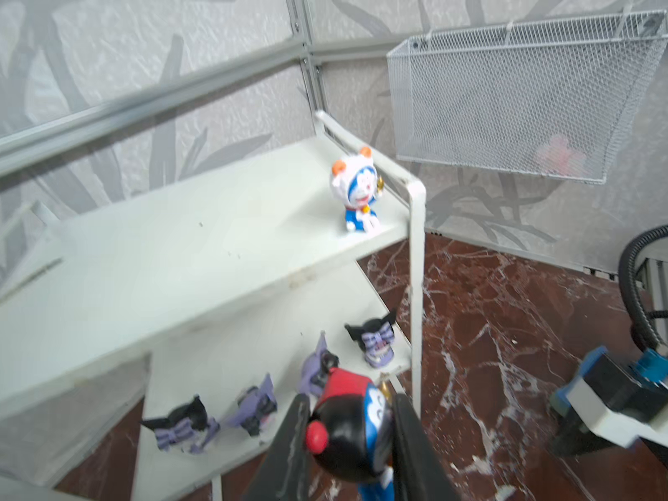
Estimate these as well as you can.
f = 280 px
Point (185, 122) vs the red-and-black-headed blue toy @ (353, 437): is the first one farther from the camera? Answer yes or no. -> Yes.
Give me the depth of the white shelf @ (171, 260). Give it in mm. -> About 209 millimeters.
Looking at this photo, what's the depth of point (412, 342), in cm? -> About 26.7 centimeters.
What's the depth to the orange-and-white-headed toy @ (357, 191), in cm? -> About 16.6 centimeters.
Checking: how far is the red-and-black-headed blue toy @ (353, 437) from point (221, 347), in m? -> About 0.324 meters.
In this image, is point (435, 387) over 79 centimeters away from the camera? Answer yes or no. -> No.
